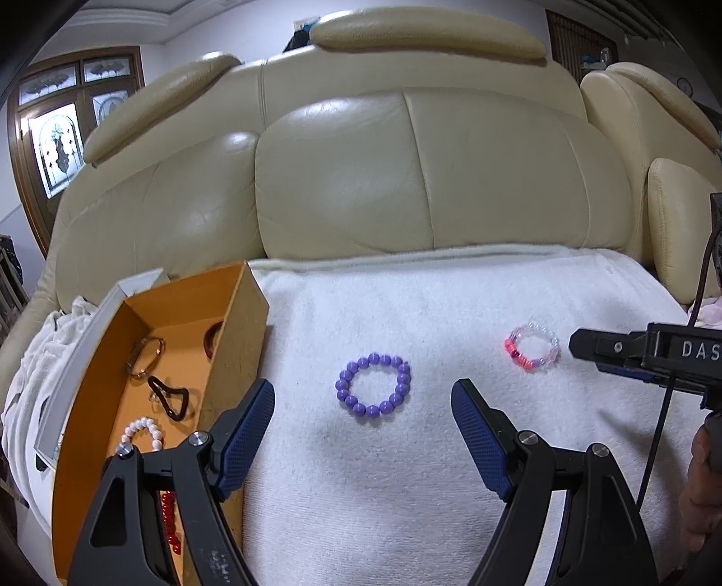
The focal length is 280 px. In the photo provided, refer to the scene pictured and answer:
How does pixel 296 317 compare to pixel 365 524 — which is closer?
pixel 365 524

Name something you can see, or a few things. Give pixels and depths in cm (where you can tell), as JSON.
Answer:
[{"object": "orange box", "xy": [235, 343], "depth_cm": 19.6}, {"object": "purple bracelet", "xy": [372, 384]}, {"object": "white towel", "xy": [406, 496], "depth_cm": 14.0}]

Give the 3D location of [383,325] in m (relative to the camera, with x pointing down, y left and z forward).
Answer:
(0.015, -0.022, 0.257)

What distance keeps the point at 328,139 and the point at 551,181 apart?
1.078 feet

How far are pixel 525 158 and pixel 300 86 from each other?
41.5 centimetres

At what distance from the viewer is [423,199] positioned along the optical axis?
31.8 centimetres

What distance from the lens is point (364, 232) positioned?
0.34m

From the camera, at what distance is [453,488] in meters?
0.14

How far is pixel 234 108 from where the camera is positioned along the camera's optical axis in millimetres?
408

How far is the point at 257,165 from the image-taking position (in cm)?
37.7

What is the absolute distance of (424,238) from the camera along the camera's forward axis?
0.33 meters

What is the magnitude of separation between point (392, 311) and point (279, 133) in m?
0.34

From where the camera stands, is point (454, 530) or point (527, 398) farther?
point (527, 398)

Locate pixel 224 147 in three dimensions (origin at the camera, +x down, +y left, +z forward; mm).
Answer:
(-287, 240, 388)

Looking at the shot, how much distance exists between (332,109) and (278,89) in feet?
0.59

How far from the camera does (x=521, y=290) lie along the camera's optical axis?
0.27m

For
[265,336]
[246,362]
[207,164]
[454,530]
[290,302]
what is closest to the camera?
[454,530]

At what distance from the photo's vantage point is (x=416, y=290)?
0.29 metres
